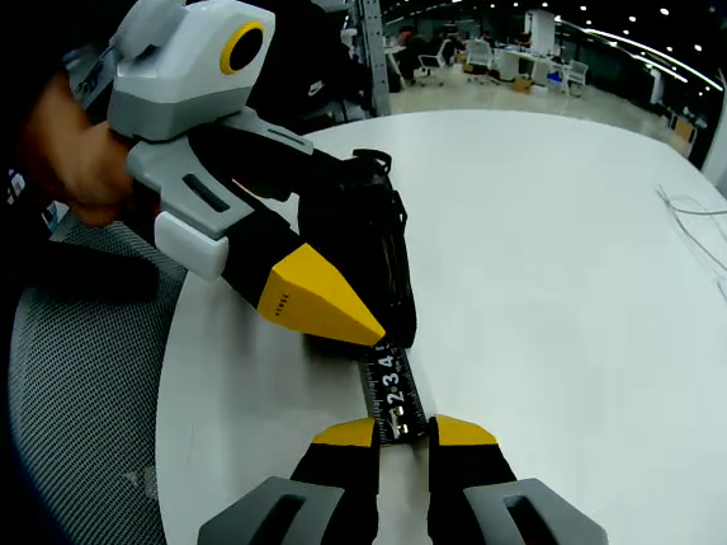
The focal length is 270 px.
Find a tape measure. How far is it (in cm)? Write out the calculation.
Pixel: (390, 386)
Endpoints: (367, 401), (415, 386)
Size in pixels = √((415 − 367)² + (401 − 386)²) = 50 px
Real size ≈ 2.2 cm
Depth = focal length × real size ÷ size in pixels = 270 × 2.2 ÷ 50 = 11.9 cm
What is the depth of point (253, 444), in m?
0.12
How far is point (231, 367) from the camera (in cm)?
14.6
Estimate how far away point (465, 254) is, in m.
0.18
